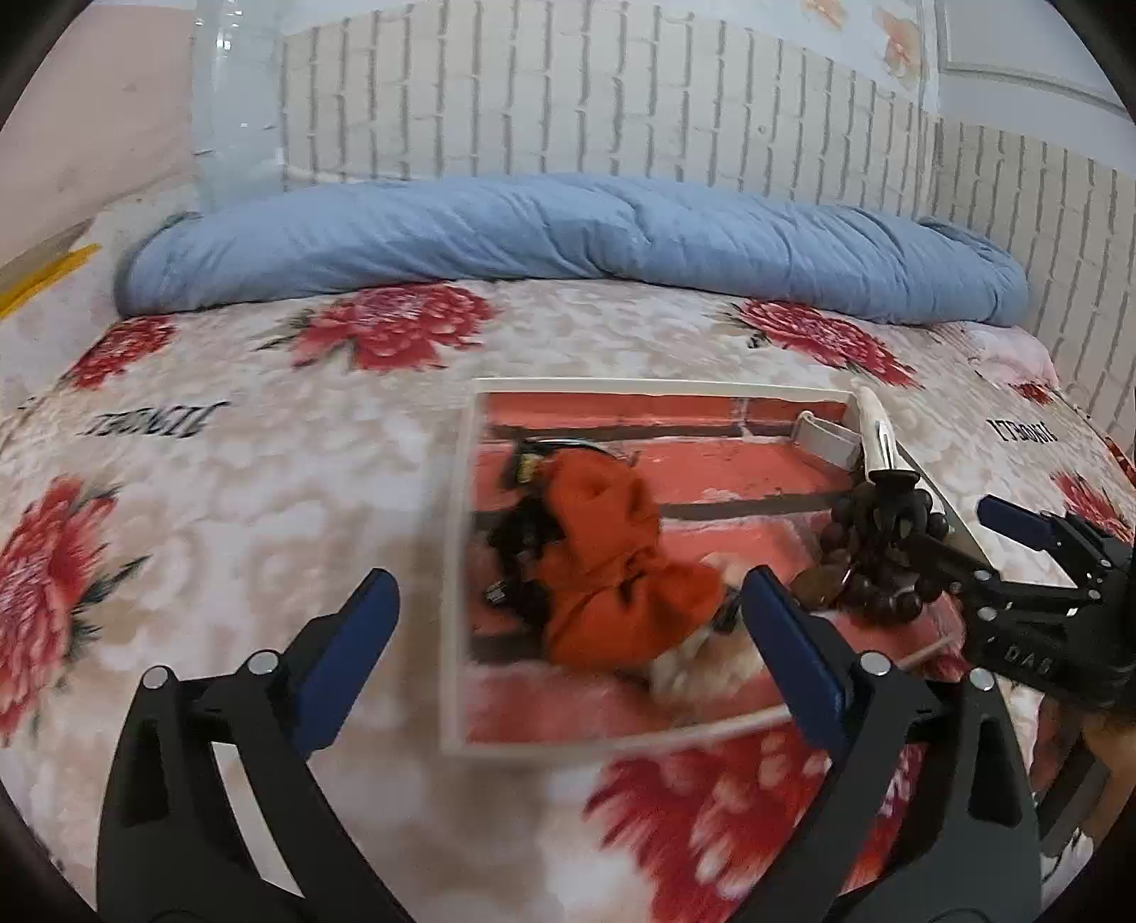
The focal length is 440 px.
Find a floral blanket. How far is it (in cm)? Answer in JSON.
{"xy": [203, 488], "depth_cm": 23.5}
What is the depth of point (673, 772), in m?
0.137
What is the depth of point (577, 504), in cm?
15.4
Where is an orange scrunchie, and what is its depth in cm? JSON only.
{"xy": [621, 601], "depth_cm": 15.4}
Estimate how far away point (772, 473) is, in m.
0.289
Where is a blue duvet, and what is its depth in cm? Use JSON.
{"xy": [577, 226], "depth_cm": 56.1}
